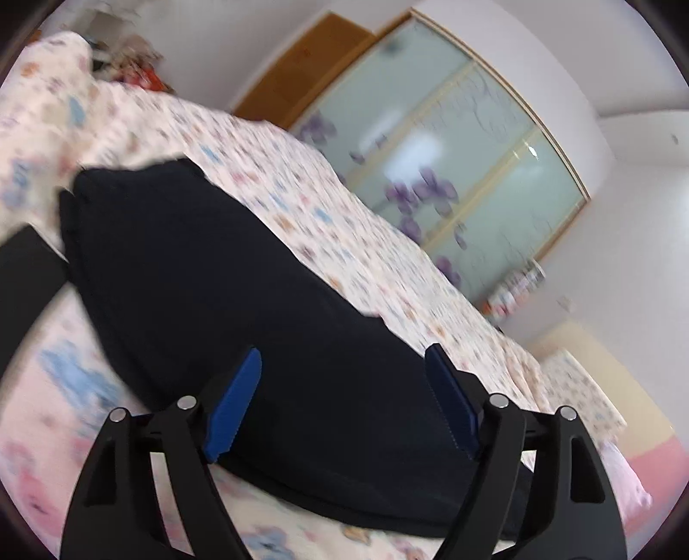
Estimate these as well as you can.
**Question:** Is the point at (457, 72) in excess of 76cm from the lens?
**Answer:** yes

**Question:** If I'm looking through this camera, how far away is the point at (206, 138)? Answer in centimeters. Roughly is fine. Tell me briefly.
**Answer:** The point at (206, 138) sits 39cm from the camera.

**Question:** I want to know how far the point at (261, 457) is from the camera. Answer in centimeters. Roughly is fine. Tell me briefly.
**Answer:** The camera sees the point at (261, 457) at a depth of 12cm.

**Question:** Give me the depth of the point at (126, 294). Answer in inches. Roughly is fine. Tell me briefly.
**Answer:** From the viewpoint of this photo, the point at (126, 294) is 5in away.

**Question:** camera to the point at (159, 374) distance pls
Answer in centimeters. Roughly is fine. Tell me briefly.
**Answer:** The camera is separated from the point at (159, 374) by 11cm.

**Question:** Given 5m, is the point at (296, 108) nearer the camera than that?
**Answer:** yes

